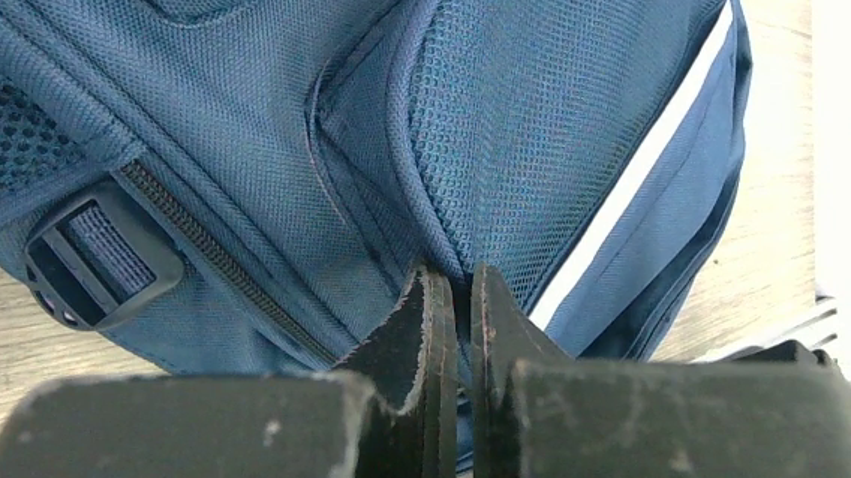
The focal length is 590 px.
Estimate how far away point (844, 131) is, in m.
0.66
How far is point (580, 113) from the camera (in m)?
0.19
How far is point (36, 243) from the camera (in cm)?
13.3
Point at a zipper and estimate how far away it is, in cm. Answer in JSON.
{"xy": [146, 183], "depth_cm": 12.6}
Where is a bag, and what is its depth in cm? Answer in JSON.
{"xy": [295, 72], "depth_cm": 14.3}
